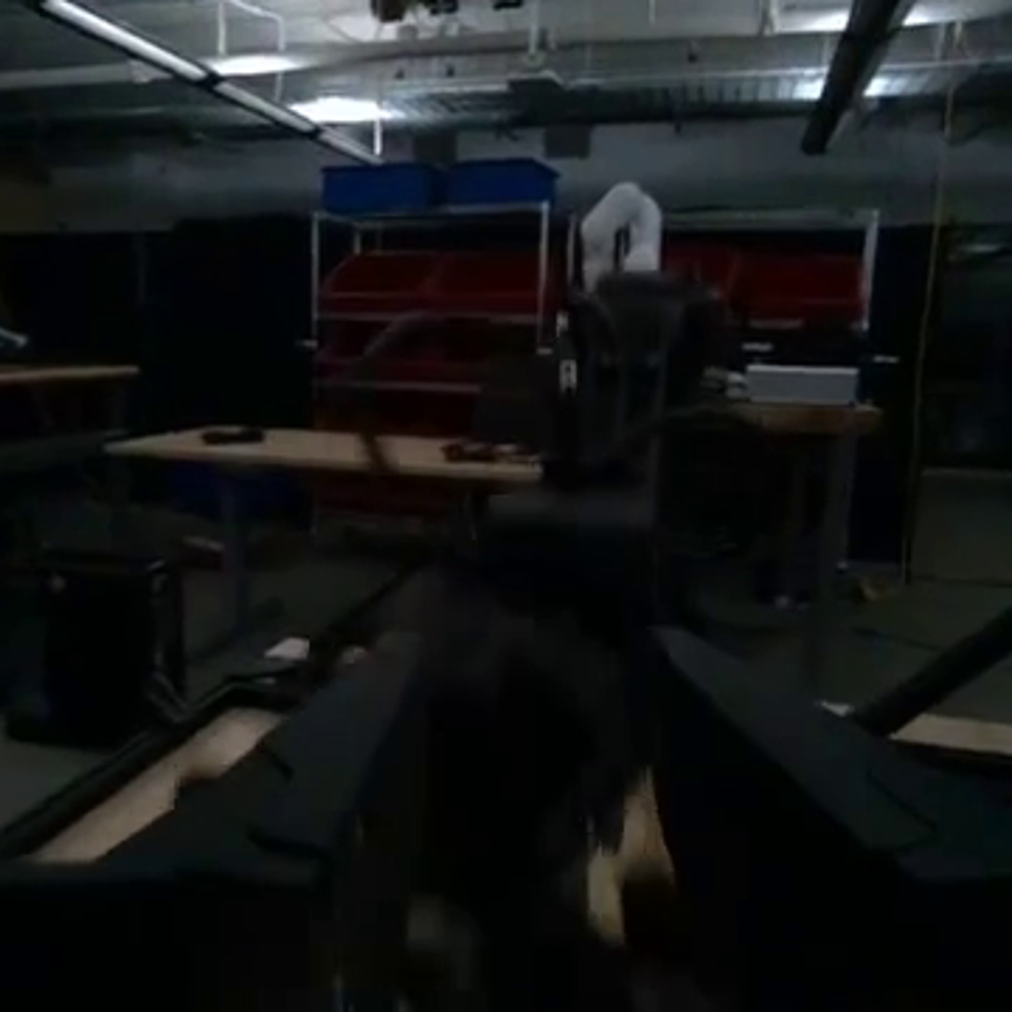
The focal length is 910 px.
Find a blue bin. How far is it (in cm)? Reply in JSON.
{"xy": [504, 181], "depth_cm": 380.8}
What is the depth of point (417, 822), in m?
0.097
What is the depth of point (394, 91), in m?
4.537
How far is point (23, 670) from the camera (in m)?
2.647
